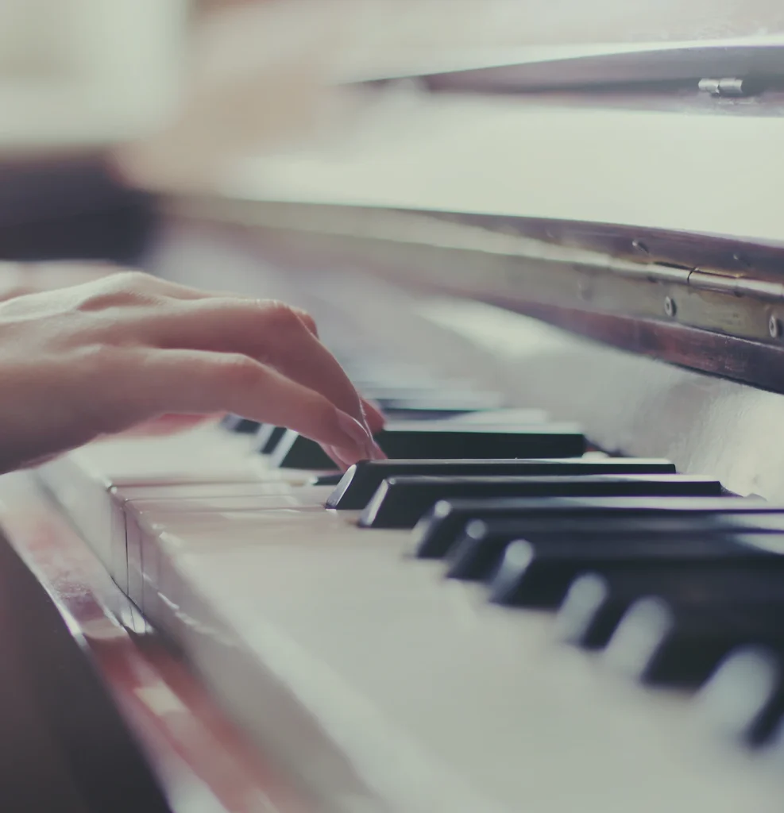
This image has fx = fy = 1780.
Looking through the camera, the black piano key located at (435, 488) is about 46 cm away.
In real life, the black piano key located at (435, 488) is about 9 cm long.
